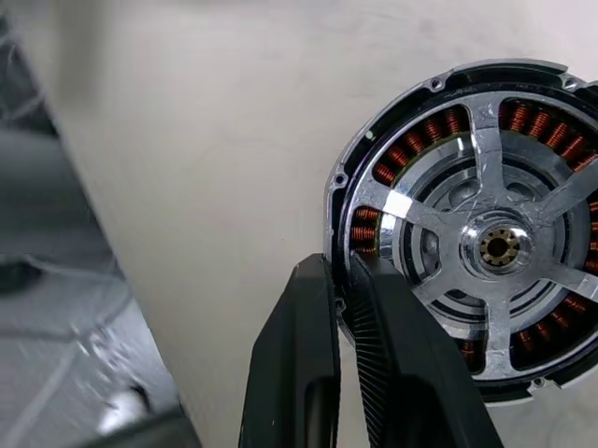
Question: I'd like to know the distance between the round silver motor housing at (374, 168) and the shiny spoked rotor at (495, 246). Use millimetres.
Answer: 36 millimeters

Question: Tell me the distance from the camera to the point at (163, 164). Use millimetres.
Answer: 138 millimeters

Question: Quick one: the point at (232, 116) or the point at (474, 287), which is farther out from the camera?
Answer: the point at (232, 116)

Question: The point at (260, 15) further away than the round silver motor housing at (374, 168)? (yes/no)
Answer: yes

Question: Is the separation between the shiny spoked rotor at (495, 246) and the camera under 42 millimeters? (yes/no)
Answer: no

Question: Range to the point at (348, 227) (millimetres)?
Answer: 95 millimeters

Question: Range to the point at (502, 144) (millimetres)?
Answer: 94 millimeters

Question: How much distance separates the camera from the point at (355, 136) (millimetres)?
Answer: 95 millimeters

